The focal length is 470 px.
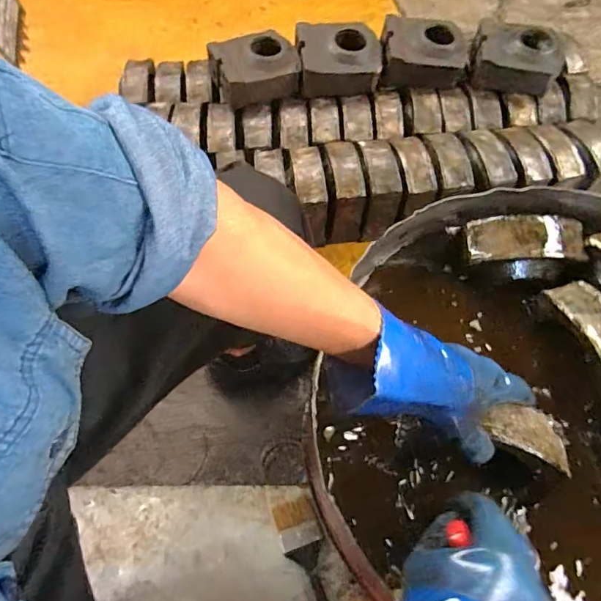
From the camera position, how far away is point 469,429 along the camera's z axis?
0.444m

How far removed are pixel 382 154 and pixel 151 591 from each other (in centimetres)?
93.5

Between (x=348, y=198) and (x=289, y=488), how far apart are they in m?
0.575

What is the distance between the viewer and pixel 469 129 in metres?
1.079

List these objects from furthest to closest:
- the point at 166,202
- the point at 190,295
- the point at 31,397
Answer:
the point at 190,295, the point at 166,202, the point at 31,397

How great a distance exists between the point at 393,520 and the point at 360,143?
0.794 m

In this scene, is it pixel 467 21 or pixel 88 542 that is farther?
pixel 467 21

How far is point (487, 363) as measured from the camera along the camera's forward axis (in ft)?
1.553

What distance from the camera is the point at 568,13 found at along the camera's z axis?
1.650 meters

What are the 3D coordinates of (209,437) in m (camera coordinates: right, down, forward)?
(-0.173, 0.259, 0.875)

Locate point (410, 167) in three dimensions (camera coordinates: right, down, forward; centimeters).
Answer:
(23.3, -28.5, 101.4)

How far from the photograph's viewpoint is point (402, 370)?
0.386m

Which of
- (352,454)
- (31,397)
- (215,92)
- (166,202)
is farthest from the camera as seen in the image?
(215,92)

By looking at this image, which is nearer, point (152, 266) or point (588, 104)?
point (152, 266)

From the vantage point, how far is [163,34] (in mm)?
1646

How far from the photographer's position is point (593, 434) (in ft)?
1.881

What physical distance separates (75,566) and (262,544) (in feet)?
1.296

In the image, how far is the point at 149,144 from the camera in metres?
0.269

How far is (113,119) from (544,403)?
57.1 cm

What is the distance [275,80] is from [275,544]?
95.7cm

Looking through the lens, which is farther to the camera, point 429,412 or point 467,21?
point 467,21

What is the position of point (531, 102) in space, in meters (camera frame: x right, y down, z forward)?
(0.540, -0.463, 1.119)

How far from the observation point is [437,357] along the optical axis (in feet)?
1.407
